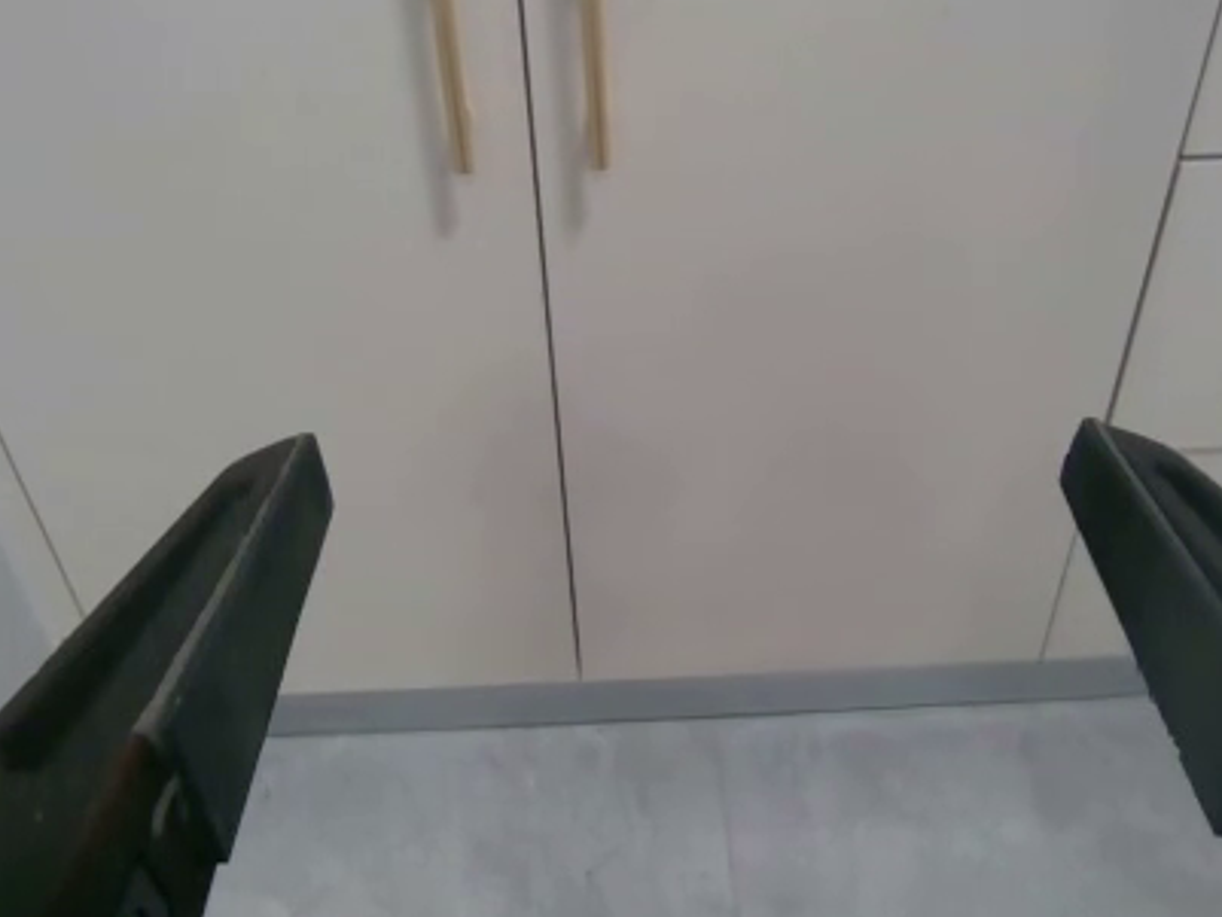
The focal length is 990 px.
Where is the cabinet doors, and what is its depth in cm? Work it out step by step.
Position in the image: (879, 309)
Opposite edges: (556, 310), (1129, 310)
Apparent size = 1129 - 556 = 573 px
True size: about 39.0 cm
Distance = focal length * true size / apparent size = 990 * 39.0 / 573 = 67.4 cm
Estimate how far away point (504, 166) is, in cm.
59.0
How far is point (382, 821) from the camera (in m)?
0.89
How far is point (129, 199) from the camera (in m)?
0.58
